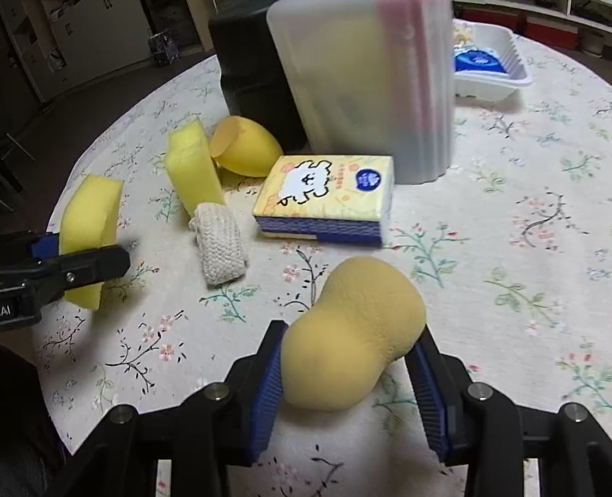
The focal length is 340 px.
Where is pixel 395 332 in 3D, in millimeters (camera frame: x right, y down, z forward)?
(27, 26, 98)

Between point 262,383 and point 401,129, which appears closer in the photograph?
point 262,383

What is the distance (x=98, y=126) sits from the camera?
5.894 feet

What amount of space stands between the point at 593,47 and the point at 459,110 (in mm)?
2003

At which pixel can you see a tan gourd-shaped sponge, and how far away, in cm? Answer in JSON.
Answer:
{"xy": [353, 335], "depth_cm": 9.9}

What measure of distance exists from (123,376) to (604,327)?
0.266 meters

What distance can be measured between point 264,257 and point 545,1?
2.212 m

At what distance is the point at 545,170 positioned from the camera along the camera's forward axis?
0.186 meters

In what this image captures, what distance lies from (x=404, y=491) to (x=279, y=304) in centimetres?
11.1

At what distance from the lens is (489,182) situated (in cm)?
19.1

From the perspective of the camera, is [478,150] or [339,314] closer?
[339,314]

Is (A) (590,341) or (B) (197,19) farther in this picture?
(B) (197,19)

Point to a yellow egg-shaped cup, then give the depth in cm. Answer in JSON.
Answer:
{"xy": [244, 147], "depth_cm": 21.4}

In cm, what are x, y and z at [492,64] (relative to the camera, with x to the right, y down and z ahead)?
(16.6, -17.1, 23.7)

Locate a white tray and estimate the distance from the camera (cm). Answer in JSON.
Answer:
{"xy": [501, 76], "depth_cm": 22.7}

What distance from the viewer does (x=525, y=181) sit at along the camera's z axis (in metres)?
0.184

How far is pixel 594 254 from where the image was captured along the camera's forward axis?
14.0 cm

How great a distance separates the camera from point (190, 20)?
1947 millimetres

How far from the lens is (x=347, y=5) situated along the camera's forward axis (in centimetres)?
13.4

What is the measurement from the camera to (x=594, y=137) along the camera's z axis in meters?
0.194
